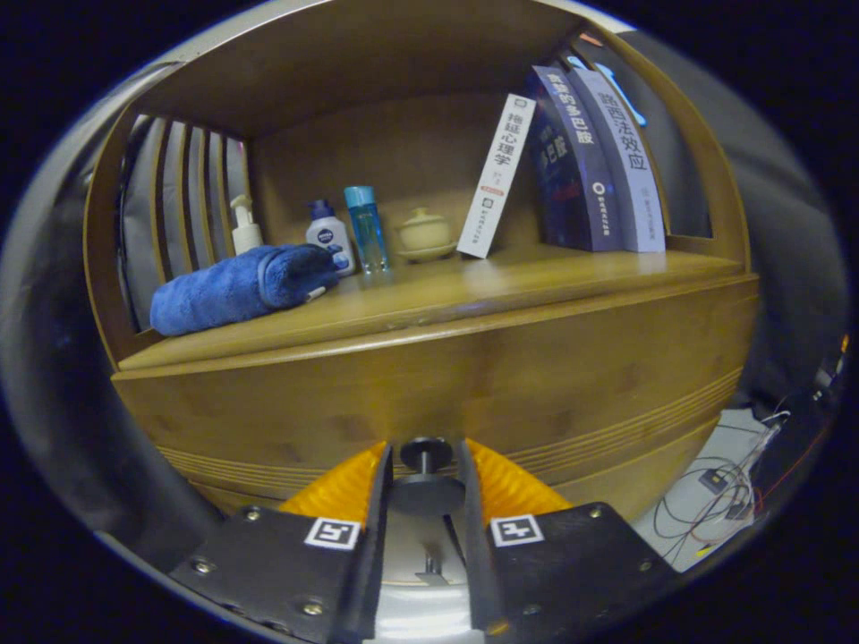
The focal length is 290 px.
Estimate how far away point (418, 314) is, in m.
0.134
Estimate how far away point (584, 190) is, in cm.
21.5
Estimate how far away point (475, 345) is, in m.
0.122
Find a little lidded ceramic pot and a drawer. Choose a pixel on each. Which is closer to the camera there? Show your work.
Little lidded ceramic pot: pixel (424, 234), depth ≈ 34.8 cm
Drawer: pixel (476, 385), depth ≈ 12.8 cm
Comparison: 12.8 < 34.8
Closer to the camera: drawer
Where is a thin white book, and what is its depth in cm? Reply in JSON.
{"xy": [496, 174], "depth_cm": 25.8}
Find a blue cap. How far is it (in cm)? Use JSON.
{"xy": [321, 209], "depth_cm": 36.8}
